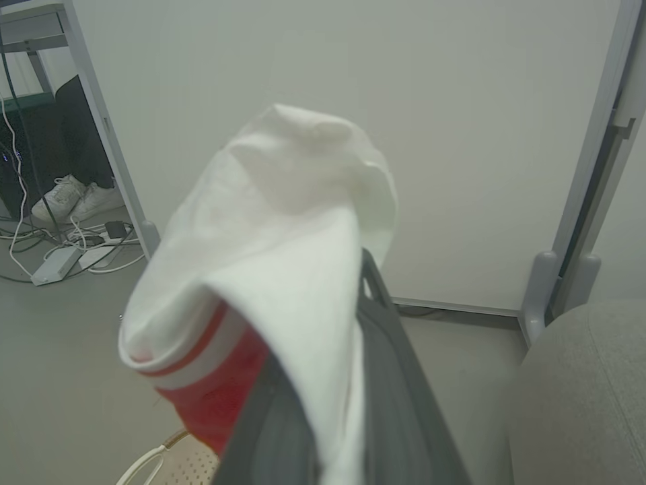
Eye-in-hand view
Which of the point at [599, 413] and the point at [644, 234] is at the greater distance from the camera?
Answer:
the point at [644, 234]
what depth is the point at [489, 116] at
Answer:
541 mm
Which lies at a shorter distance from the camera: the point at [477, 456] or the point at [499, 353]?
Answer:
the point at [477, 456]
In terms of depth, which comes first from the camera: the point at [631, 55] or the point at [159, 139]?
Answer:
the point at [631, 55]
